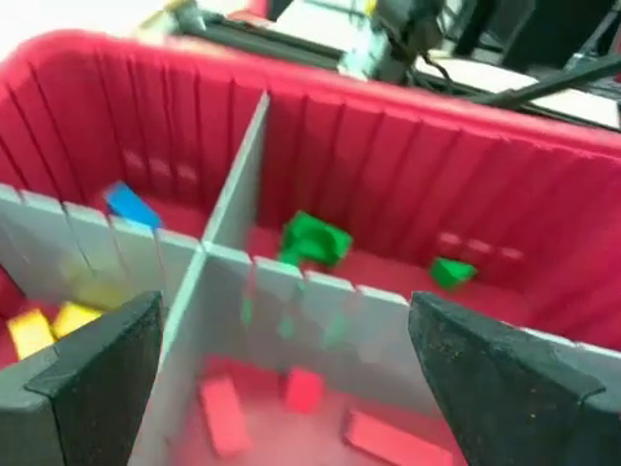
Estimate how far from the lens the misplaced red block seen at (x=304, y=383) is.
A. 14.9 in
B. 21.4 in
A.
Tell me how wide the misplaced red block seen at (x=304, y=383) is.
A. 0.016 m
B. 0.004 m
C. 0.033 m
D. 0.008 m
C.
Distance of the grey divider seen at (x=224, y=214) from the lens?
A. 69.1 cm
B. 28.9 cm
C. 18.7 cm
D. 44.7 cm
B.
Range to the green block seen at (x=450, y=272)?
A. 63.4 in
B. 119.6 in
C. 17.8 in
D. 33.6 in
C.
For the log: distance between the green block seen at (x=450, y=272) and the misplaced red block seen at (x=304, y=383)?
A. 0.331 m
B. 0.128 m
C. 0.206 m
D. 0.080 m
C.
